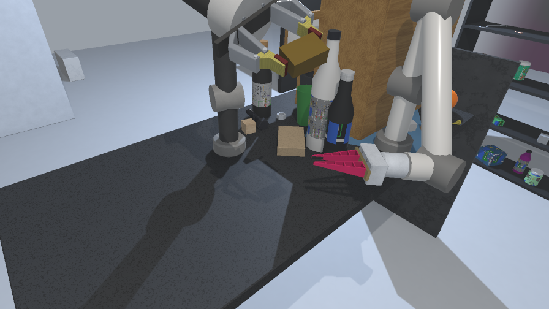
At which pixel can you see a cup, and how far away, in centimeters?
[303,103], 89.8 centimeters

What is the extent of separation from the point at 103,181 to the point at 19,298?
282mm

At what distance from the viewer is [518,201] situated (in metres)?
1.924

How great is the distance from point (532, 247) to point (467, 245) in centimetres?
34.2

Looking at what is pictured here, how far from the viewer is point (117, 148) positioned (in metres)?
2.271

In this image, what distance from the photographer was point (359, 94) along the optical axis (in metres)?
0.826

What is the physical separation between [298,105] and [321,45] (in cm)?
55.4

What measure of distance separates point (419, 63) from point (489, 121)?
78.6 centimetres

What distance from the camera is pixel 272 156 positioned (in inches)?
31.62

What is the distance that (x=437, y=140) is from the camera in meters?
0.623

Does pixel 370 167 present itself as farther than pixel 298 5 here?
Yes

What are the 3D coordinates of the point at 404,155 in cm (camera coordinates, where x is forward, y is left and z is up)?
(62.2, -26.3, -0.2)

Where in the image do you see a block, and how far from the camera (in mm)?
(248, 126), 882 mm

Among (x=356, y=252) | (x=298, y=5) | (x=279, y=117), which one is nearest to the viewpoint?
(x=298, y=5)

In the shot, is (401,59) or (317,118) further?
(401,59)

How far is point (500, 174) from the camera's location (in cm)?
212.6

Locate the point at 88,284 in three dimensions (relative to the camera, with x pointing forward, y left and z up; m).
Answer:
(0.488, 0.295, -0.205)

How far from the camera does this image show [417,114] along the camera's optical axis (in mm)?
1042

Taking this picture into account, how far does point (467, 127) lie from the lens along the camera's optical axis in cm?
133.7
